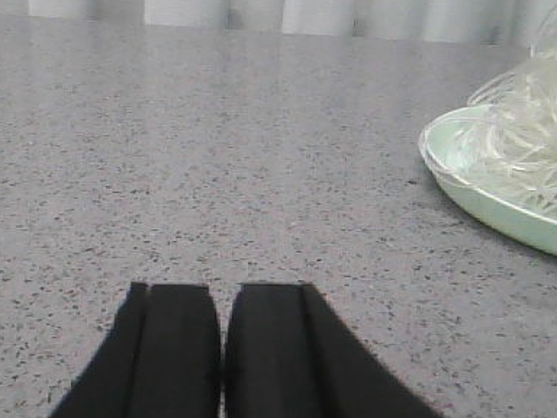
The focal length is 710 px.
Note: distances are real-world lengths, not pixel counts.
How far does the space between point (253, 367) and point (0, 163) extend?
0.308m

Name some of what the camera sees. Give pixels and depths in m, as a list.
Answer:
- plate [514,208]: 0.324 m

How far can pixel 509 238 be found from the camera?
13.35 inches

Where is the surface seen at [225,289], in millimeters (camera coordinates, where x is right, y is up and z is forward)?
(-21, -31, 279)

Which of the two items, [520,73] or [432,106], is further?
[432,106]

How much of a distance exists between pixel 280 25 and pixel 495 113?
0.340 m

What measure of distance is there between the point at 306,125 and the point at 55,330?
24.7cm

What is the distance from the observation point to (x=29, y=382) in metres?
0.222

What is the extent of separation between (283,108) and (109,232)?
205mm

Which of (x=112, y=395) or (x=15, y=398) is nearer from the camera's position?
(x=112, y=395)

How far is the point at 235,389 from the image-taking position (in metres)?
0.091

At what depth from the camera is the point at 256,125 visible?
0.445 meters

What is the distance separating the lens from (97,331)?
0.247 meters

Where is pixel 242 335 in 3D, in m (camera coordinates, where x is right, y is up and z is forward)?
(-0.005, -0.018, 0.102)

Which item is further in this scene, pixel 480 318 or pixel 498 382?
pixel 480 318

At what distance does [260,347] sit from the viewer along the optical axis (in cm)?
9.9

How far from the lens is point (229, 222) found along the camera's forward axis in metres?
0.327

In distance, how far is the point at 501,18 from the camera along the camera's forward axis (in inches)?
28.72
